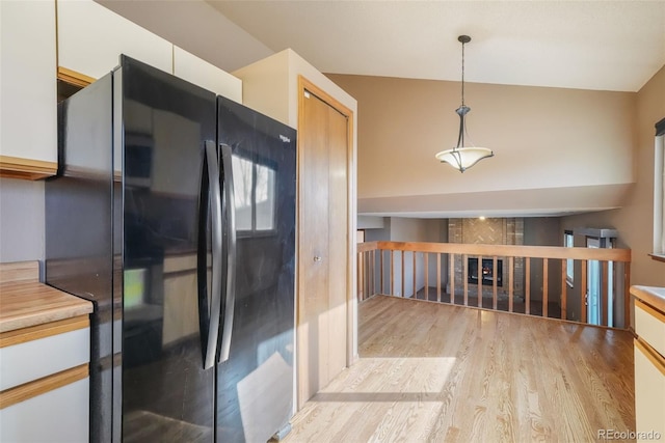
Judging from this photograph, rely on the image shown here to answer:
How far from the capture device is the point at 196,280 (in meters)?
1.10

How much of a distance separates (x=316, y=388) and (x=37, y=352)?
155cm

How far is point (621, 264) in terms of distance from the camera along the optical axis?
336 cm

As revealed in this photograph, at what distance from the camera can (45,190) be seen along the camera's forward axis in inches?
54.1

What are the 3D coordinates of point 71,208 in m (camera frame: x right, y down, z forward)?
(-1.01, -0.05, 1.18)

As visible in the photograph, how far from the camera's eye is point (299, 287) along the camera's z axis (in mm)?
1830

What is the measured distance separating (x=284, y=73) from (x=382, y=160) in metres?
3.18

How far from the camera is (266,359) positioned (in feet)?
4.79

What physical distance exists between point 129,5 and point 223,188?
1781 mm

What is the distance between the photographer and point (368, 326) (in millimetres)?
3322

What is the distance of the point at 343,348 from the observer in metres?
2.37

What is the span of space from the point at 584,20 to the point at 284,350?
2886 mm

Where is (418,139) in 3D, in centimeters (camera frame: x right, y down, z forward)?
(124, -119, 442)

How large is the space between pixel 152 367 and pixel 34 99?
1087mm

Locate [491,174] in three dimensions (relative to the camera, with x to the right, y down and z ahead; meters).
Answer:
(2.07, -0.61, 3.95)

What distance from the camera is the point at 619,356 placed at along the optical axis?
98.7 inches

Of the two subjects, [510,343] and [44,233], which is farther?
[510,343]

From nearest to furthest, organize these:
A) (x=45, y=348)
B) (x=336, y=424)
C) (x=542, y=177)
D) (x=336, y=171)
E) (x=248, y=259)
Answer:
1. (x=45, y=348)
2. (x=248, y=259)
3. (x=336, y=424)
4. (x=336, y=171)
5. (x=542, y=177)

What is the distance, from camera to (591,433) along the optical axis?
1.64 metres

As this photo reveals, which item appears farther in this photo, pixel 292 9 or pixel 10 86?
pixel 292 9

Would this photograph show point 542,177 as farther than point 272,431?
Yes

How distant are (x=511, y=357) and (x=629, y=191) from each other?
7.64 ft

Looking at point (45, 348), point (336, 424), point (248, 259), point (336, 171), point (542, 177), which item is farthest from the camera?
point (542, 177)
